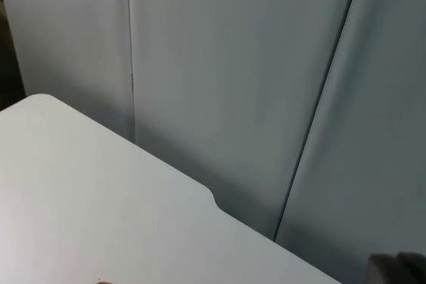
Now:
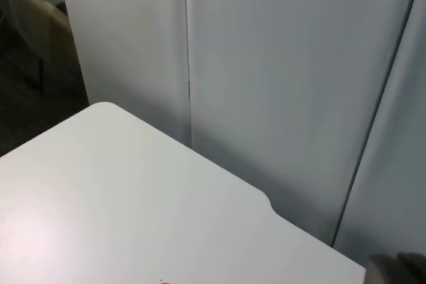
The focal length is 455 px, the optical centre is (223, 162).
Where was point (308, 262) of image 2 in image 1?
[250, 257]
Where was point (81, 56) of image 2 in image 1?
[16, 44]
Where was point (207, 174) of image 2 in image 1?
[150, 170]
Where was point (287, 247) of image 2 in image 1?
[230, 243]
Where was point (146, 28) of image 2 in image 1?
[86, 17]
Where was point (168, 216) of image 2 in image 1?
[108, 213]
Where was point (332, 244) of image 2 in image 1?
[274, 239]
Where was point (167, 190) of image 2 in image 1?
[107, 186]
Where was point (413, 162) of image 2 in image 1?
[350, 158]
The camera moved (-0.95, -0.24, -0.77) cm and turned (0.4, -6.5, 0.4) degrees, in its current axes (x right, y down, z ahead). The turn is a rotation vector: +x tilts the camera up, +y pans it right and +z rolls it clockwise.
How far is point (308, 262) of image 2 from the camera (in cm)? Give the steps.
Same point in image 1: (250, 257)
Lens distortion: small
Without the rotation = (250, 257) rotated by (-0.4, 6.5, -0.4) degrees = (303, 261)
Shift in x = 303 - 308 = -5 px, too small to triangulate
Depth by eye ≈ 80.1 cm
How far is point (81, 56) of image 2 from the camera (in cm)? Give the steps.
Same point in image 1: (16, 44)
Lens distortion: small
Without the rotation = (16, 44) rotated by (-0.4, 6.5, -0.4) degrees = (75, 54)
Shift in x = 75 - 81 = -6 px, too small to triangulate
Depth by eye ≈ 122.3 cm
